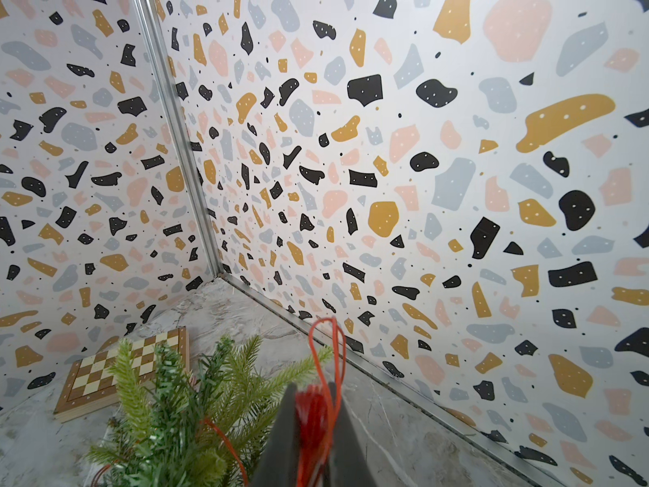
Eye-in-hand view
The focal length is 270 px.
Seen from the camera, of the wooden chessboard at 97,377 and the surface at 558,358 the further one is the wooden chessboard at 97,377.
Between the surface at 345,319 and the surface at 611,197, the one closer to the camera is the surface at 611,197.
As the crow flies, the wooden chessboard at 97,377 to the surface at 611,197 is 877 mm.
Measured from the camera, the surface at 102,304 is 682 mm away.
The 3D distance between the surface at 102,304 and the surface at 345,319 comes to 629 mm.
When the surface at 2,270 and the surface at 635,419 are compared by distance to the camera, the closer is the surface at 635,419.
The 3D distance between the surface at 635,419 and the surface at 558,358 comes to 94 mm.
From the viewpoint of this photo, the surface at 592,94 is 272 mm away.
